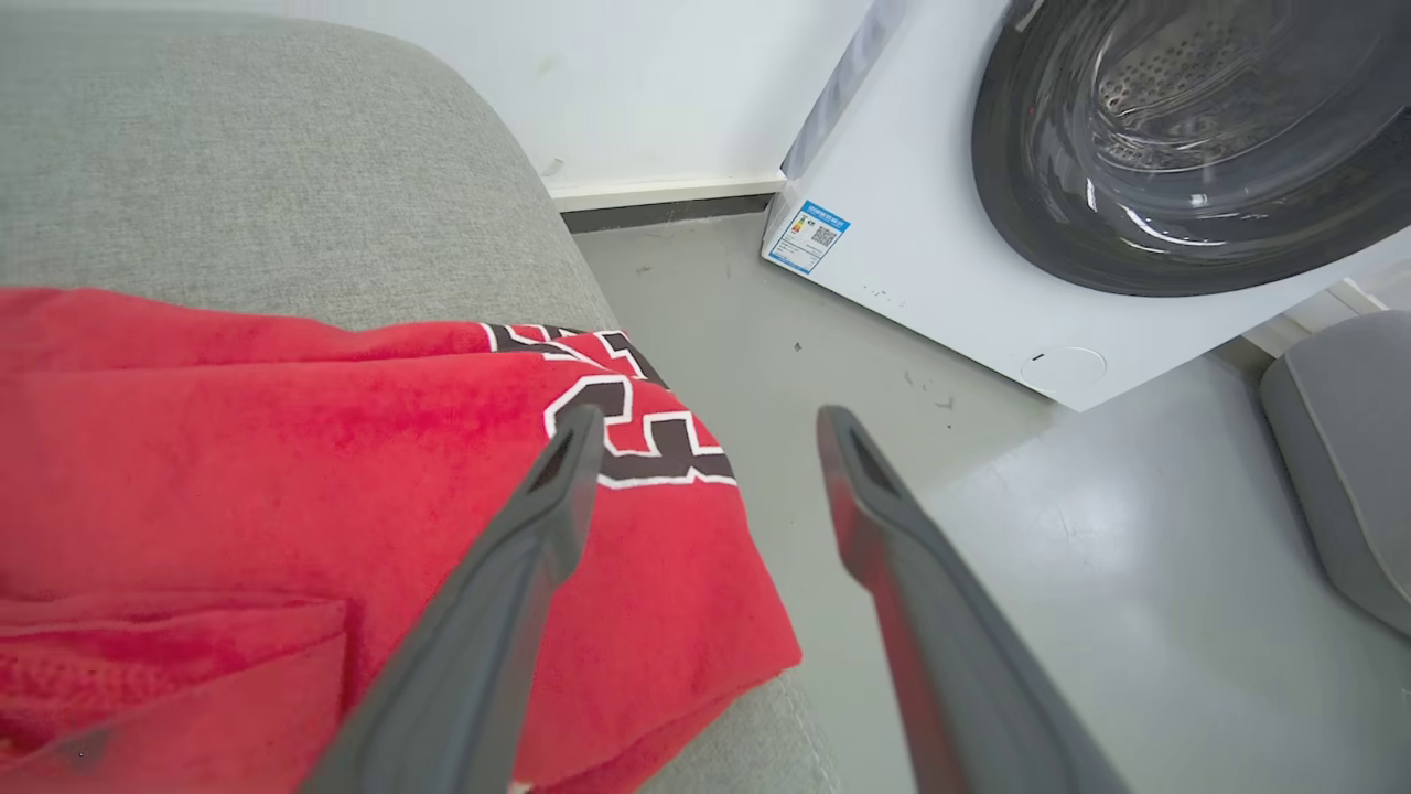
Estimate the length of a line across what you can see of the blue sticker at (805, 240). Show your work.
Actual size ≈ 9.6 cm
Opposite edges: (784, 267), (828, 212)
Size in the image = √((828 - 784)² + (267 - 212)²) = 70 px
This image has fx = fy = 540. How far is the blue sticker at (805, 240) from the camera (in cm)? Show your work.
Distance from the camera = focal length × actual size / size in the image = 540 × 9.6 / 70 = 74.1 cm
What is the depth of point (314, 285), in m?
0.178
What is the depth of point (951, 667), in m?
0.060
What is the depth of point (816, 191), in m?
0.677
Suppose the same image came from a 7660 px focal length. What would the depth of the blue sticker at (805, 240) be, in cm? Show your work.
Distance from the camera = focal length × actual size / size in the image = 7660 × 9.6 / 70 = 1050.5 cm
